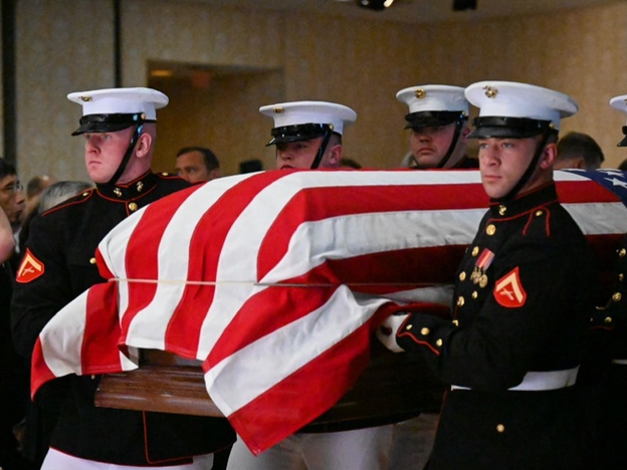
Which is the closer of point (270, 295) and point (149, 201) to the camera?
point (270, 295)

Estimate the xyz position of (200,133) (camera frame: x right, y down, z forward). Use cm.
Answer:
(-116, -104, 2662)

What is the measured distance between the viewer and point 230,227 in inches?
222

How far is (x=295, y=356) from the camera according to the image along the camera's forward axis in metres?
5.37

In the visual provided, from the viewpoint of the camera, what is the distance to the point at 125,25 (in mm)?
23026

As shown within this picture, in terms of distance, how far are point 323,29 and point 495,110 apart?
20535 mm

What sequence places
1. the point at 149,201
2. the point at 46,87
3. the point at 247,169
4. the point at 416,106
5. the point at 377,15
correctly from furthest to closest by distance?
the point at 377,15, the point at 46,87, the point at 247,169, the point at 416,106, the point at 149,201

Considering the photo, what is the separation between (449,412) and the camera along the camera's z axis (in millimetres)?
5530

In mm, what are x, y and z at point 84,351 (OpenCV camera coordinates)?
(-536, 274, 6088)

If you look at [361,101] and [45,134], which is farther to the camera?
[361,101]

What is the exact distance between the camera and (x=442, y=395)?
6203mm

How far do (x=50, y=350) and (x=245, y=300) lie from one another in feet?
2.81

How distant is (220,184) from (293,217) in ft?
1.68

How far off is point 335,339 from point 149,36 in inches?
714

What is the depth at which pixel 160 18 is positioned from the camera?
2348 cm

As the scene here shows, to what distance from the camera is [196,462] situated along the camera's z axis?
6396mm

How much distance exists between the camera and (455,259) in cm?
593

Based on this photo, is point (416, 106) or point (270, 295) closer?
point (270, 295)

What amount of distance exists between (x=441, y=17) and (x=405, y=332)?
70.5 ft

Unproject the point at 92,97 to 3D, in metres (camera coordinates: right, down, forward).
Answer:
(-0.56, -0.35, 6.58)

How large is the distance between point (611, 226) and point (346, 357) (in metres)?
1.56

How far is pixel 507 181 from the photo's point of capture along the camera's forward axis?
215 inches

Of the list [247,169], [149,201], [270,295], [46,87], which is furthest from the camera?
[46,87]
